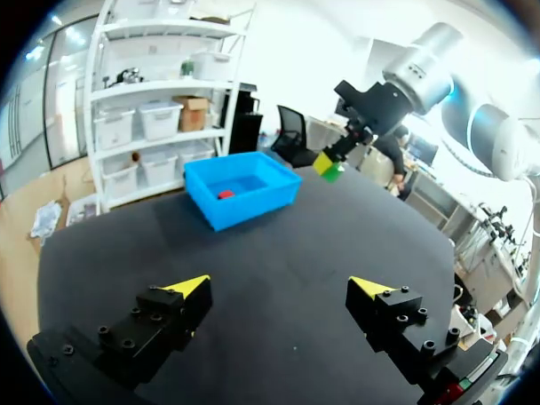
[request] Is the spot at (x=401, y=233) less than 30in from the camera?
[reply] Yep
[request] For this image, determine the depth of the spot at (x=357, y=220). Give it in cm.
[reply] 48.2cm
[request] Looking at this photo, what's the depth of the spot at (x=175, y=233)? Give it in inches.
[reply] 12.4in
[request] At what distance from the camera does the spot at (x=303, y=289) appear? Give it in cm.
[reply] 27.7cm
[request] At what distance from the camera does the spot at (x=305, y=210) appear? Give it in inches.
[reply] 18.4in
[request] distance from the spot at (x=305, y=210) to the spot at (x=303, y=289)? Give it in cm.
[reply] 22.9cm
